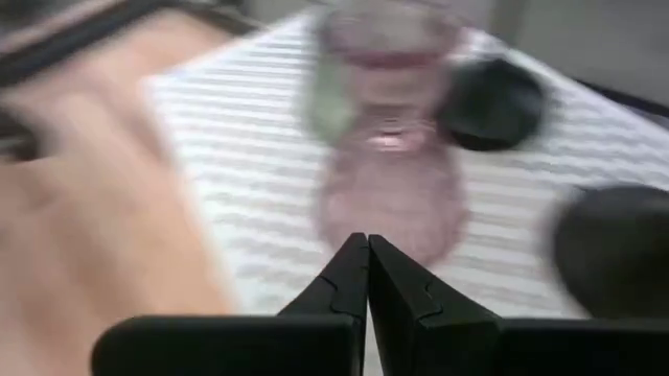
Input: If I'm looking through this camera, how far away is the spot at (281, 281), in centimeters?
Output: 14.1 cm
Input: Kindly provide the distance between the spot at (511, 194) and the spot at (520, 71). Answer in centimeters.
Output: 7.4 cm
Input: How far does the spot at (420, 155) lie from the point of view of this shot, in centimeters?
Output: 17.1 cm
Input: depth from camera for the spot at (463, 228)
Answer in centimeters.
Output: 14.9 cm
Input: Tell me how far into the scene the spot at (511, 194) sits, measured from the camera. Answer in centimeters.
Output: 15.5 cm
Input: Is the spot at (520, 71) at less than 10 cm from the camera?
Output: no
